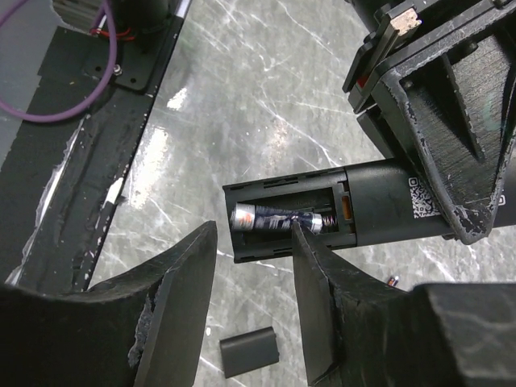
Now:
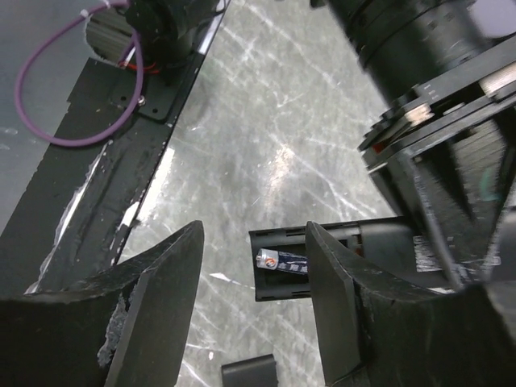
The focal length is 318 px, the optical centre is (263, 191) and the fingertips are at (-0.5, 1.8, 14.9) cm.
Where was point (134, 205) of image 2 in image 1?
[117, 181]
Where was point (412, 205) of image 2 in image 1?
[404, 142]
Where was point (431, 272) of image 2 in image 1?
[430, 217]
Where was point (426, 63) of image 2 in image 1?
out of view
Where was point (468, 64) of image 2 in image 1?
out of view
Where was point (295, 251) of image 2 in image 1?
[274, 204]
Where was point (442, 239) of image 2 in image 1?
[440, 177]
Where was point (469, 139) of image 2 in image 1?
[468, 58]
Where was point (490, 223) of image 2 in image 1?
[496, 156]
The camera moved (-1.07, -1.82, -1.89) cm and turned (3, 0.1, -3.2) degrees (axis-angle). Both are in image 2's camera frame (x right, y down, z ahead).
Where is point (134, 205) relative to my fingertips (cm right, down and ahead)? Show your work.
Same point in image 1: (117, 181)
Lens distortion: small
With the camera's turn undone = (117, 181) rotated by (-3, -0.1, 3.2) degrees = (117, 189)
Shift in x = 117 - 134 = -17 px
Pixels from centre = 117 - 263 = -146 px
Depth = (focal length · move right - pixels from centre · move ahead) / shift = (318 · (-1.07) - (-146) · (-1.89)) / (-17) = (-340.26 - 275.94) / (-17) = -616.2 / (-17) = 36.2 cm
Right of the camera ≈ -14.9 cm
Down from the camera ≈ 1.5 cm
Offset = (right, down, depth) - fingertips = (-14.9, 1.5, 36.2) - (-0.5, 1.8, 14.9) = (-14.4, -0.3, 21.3) cm
Would the fingertips close on that exact spot? no
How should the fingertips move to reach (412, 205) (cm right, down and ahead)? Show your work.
Same point in image 1: (404, 142)
Lens distortion: small
With the camera's turn undone = (404, 142) rotated by (-3, -0.1, 3.2) degrees = (405, 167)
Shift in y = 167 - 205 = -38 px
Pixels from centre = 167 - 191 = -24 px
Depth = (focal length · move down - pixels from centre · move ahead) / shift = (318 · (-1.82) - (-24) · (-1.89)) / (-38) = (-578.76 - 45.36) / (-38) = -624.12 / (-38) = 16.4 cm
Right of the camera = (x - centre x) · depth / focal length = (412 - 263) · 16.4 / 318 = 7.7 cm
Down from the camera = (y - centre y) · depth / focal length = (205 - 191) · 16.4 / 318 = 0.7 cm
Offset = (right, down, depth) - fingertips = (7.7, 0.7, 16.4) - (-0.5, 1.8, 14.9) = (8.2, -1.1, 1.5) cm
Would the fingertips close on that exact spot? no
